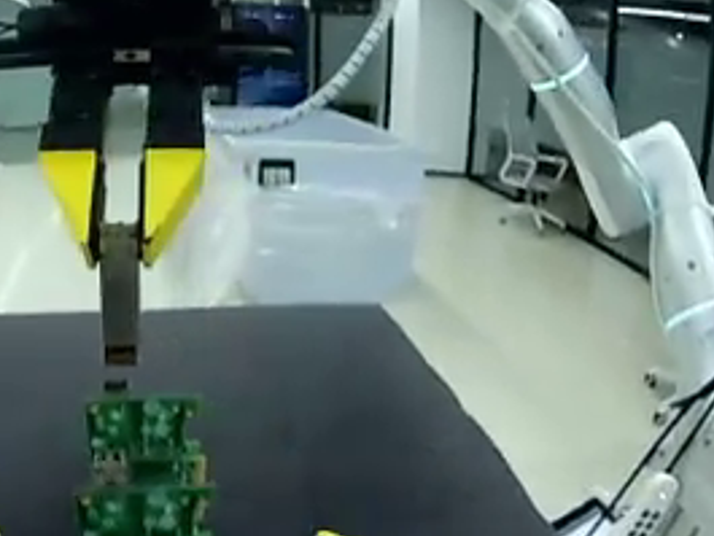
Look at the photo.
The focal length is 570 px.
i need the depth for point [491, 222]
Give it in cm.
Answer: Approx. 476.9 cm
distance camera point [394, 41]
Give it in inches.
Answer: Approx. 216.1 in
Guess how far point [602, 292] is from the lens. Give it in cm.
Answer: Approx. 356.1 cm
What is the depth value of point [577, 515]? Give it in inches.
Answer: Approx. 39.3 in
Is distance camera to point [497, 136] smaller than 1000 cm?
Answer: Yep
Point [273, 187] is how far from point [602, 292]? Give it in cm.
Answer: Approx. 238.2 cm
